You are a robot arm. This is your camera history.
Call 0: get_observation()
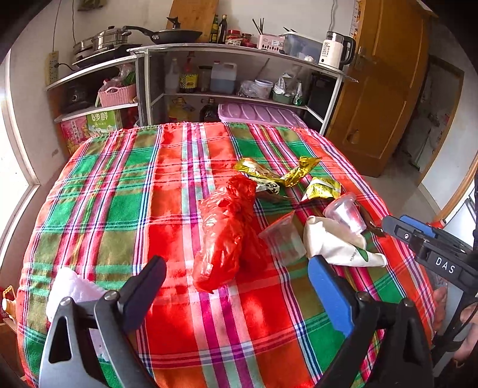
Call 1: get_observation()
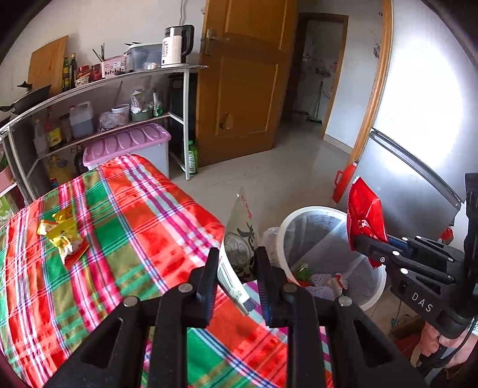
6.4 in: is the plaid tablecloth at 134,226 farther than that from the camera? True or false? true
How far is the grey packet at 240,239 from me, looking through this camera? about 3.9 in
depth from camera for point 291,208 about 43.3 in
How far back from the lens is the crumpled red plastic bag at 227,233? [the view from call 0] about 5.3 in
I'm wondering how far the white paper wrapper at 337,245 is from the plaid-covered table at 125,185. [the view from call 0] about 10.1 in
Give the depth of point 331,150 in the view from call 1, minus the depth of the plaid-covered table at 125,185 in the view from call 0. 70.8 in
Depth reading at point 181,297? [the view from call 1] about 2.8 in
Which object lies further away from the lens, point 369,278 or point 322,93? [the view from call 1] point 322,93
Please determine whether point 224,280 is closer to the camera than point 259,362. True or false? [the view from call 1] true
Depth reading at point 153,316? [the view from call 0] about 4.7 in
